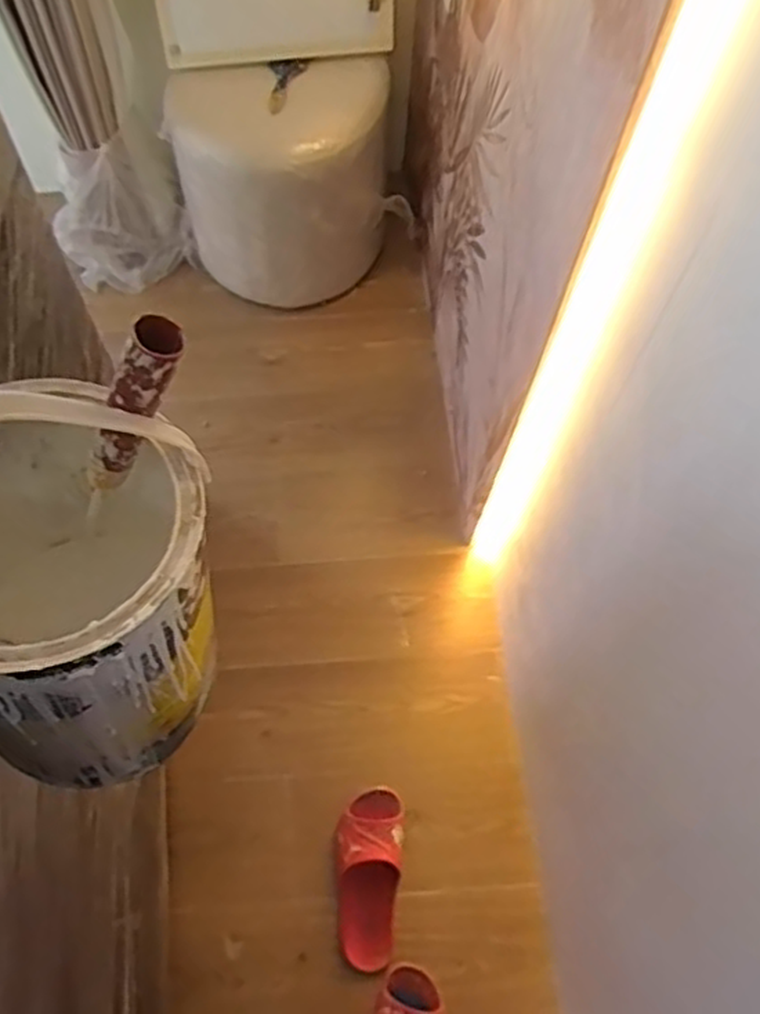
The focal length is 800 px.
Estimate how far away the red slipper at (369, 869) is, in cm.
133.3
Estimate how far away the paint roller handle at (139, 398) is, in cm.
39.3
